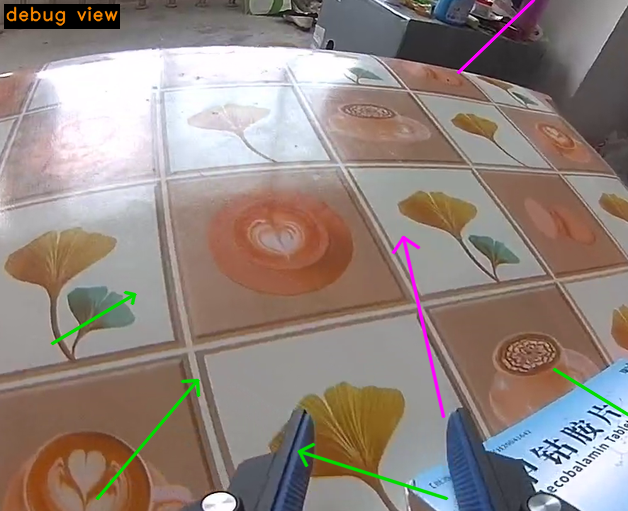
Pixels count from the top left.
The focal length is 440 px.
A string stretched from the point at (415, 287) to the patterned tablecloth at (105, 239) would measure 6 inches.
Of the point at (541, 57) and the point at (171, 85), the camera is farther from the point at (541, 57).
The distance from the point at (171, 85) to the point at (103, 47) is 59 inches.
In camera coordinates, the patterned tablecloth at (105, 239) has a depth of 7 inches.
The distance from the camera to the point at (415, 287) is 8 inches.
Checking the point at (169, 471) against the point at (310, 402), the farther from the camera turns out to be the point at (310, 402).
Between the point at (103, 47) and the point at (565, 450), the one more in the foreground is the point at (565, 450).
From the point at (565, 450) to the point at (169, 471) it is 5 inches.
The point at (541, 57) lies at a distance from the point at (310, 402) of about 58 inches.
